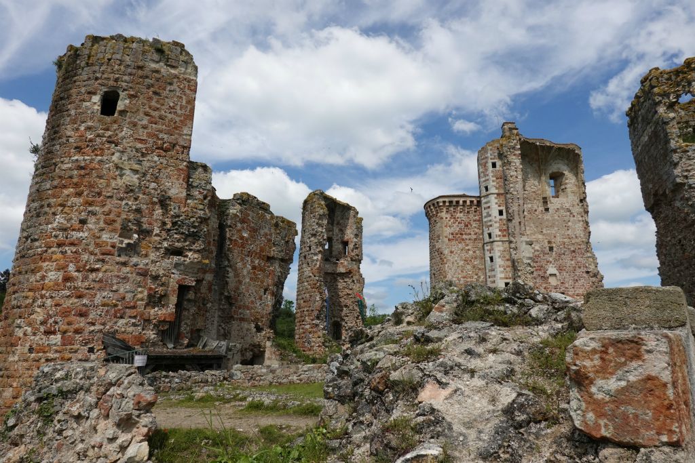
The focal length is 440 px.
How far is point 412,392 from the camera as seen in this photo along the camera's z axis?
11.9 feet

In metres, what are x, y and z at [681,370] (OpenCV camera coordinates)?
(2.04, 0.85, 2.71)

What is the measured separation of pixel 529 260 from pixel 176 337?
18.6 metres

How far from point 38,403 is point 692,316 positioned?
7.70 m

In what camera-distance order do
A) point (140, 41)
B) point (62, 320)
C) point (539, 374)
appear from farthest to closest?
point (140, 41), point (62, 320), point (539, 374)

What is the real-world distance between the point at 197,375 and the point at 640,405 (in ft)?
29.3

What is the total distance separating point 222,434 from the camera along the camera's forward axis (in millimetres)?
5582

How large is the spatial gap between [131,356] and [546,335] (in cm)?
730

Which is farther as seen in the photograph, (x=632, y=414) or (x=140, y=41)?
(x=140, y=41)

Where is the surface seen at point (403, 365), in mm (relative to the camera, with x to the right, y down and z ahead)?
(495, 1187, 3928)

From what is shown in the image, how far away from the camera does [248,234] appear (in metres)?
14.0

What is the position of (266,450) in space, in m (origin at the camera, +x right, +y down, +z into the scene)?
(-0.78, 2.10, 4.25)

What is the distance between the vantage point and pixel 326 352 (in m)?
17.0

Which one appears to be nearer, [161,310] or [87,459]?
[87,459]

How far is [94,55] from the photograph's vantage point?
9438 mm

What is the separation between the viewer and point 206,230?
992 cm

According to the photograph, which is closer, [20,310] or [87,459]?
[87,459]

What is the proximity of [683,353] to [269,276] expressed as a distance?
12728 mm

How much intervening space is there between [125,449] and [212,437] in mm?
985

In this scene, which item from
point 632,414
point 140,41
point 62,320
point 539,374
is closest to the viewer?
point 632,414

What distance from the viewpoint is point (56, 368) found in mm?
6496

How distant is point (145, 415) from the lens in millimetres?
5273

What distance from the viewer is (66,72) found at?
31.2 ft
